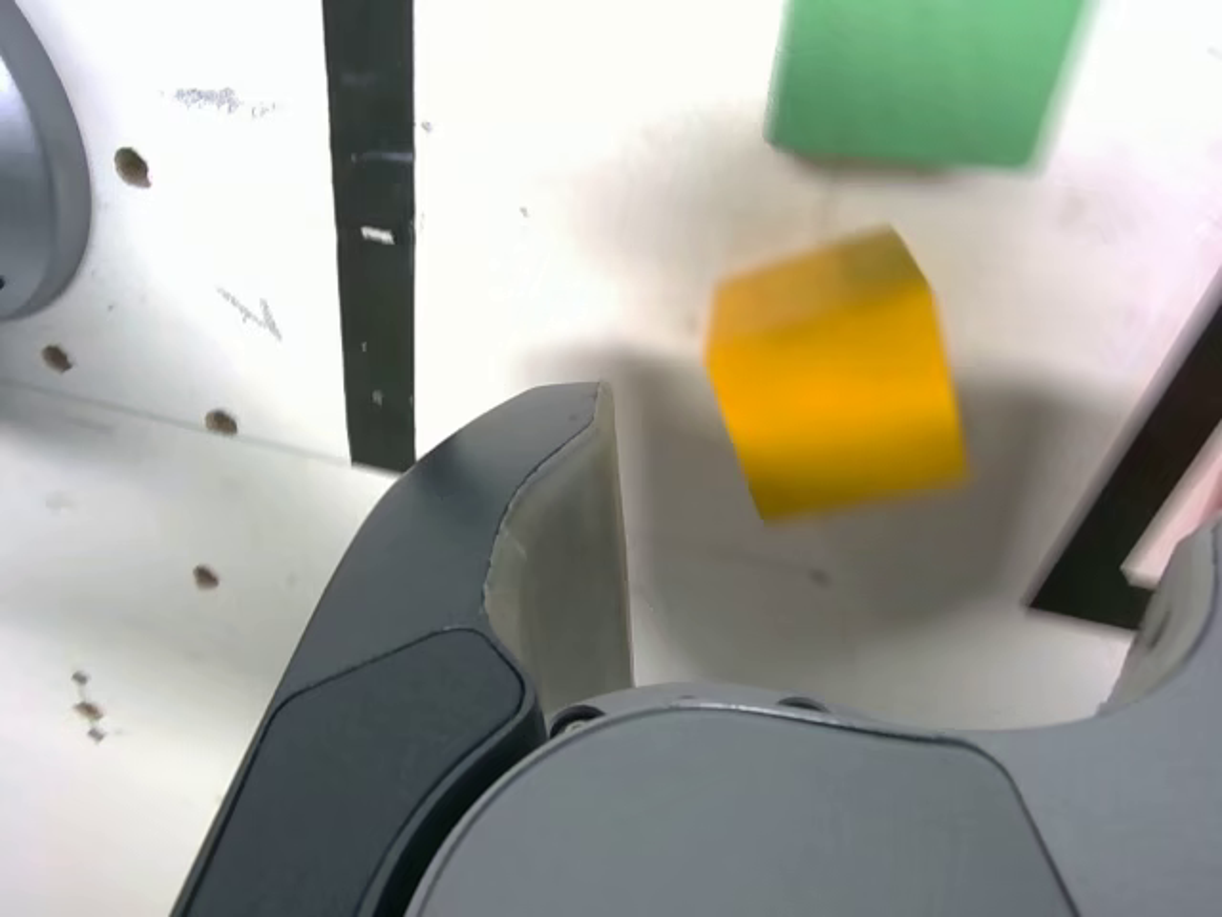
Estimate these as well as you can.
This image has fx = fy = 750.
Estimate the yellow cube's real width, not how big it looks in the image. Answer in m. Answer in JSON.
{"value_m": 0.039}
What is the depth value of the yellow cube? Answer in m. Answer in JSON.
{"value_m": 0.131}
Report the depth value at the black strip located at 367,161. Answer in m. Answer in JSON.
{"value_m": 0.168}
